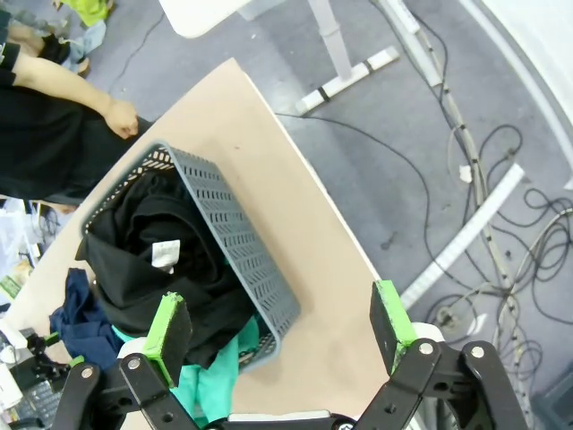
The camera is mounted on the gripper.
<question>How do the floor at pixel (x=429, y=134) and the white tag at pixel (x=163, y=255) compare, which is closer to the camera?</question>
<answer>white tag</answer>
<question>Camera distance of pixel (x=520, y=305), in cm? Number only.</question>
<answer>107.9</answer>
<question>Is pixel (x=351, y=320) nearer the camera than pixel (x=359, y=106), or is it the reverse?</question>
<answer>pixel (x=351, y=320)</answer>
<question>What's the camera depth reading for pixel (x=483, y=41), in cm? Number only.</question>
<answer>108.3</answer>
